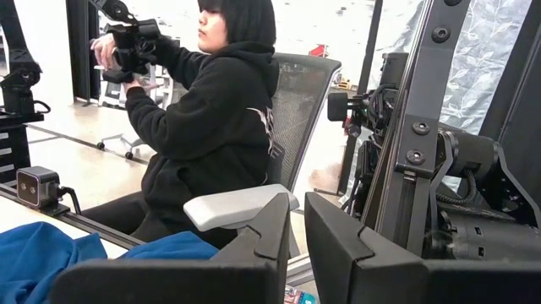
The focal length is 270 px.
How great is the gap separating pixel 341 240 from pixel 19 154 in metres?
0.913

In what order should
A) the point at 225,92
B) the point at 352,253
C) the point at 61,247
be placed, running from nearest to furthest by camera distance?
the point at 352,253 < the point at 61,247 < the point at 225,92

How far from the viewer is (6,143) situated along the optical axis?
66.6cm

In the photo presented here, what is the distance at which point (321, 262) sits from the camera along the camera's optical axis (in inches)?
3.21

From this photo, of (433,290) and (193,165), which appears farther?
(193,165)

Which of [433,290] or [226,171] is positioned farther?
[226,171]

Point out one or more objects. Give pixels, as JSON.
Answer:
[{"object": "table", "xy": [112, 248]}]

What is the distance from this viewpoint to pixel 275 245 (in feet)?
0.209

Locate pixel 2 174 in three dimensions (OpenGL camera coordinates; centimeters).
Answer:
(-66.7, -4.8, -67.0)

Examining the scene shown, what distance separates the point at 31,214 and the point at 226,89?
1.128ft

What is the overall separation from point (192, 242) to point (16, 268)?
14.7 centimetres

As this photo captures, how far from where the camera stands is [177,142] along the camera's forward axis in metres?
0.494

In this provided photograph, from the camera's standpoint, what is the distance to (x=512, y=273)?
0.035 metres

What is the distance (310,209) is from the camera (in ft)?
0.300

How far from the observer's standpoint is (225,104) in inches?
19.96

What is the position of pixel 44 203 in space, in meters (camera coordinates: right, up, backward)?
(-0.311, -0.067, -0.368)

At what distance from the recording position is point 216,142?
507 millimetres

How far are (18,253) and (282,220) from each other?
0.304 metres
